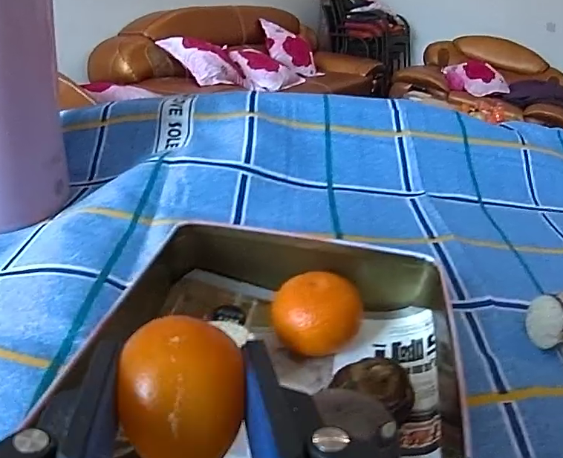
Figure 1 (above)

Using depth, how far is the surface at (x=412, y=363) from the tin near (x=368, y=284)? 54 millimeters
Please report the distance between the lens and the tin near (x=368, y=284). 256 millimeters
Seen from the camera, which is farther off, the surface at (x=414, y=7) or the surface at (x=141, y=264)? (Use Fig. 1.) The surface at (x=414, y=7)
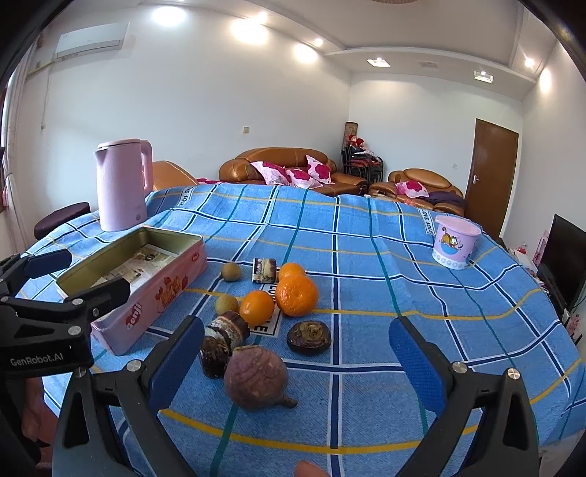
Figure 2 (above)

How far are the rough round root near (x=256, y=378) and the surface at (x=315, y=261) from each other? 245 millimeters
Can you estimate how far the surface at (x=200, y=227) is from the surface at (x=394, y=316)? 406 millimeters
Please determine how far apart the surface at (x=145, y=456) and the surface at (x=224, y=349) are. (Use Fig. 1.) 33 millimeters
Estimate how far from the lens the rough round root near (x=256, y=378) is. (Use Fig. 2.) 130 millimeters
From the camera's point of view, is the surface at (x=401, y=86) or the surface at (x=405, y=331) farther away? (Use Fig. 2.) The surface at (x=401, y=86)
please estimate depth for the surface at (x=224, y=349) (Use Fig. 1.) 107 millimeters
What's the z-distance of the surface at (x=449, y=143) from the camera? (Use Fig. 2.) 2985 millimeters
